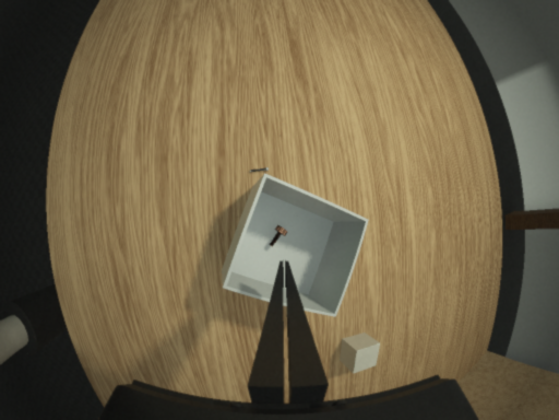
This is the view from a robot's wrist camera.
What's the depth to the cube at pixel (359, 352)? Answer in mm. Format: JSON
=> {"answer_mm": 244}
What distance is the bolt at pixel (277, 234) from the camera at? Answer in mm. Format: JSON
=> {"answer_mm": 253}
What's the camera depth reading for the bin at pixel (304, 245)? Answer in mm. Format: JSON
=> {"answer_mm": 270}
What's the length of the vector from the spot at pixel (270, 199) to the cube at pixel (359, 352)? Answer in mm. Format: JSON
=> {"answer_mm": 234}
Using depth, how far is the spot at pixel (375, 240) from the bolt at pixel (277, 234)? Answer in mm. Format: JSON
=> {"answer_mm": 149}
Is the spot at pixel (375, 240) nearer than 200 millimetres to the camera or not? Format: JSON
=> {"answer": false}
How much distance separates the camera from the spot at pixel (328, 251)? Answer in mm. Format: JSON
=> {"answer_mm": 267}
How far does the camera sit from the spot at pixel (360, 237)? Answer in mm. Format: JSON
=> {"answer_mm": 214}
